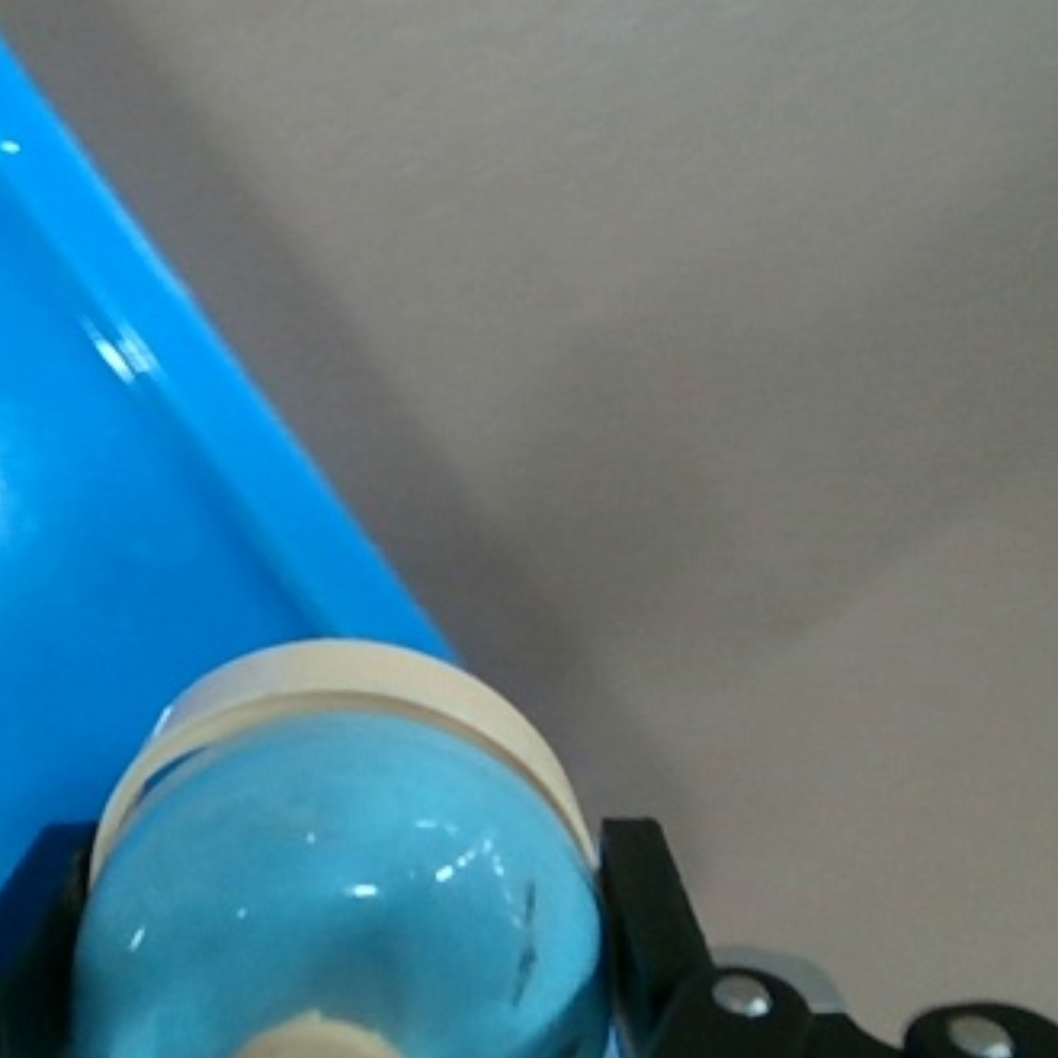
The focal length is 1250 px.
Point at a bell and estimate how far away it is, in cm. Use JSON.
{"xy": [344, 931], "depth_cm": 11.8}
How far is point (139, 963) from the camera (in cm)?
12.2
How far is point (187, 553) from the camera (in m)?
0.257
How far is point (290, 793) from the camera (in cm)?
12.6
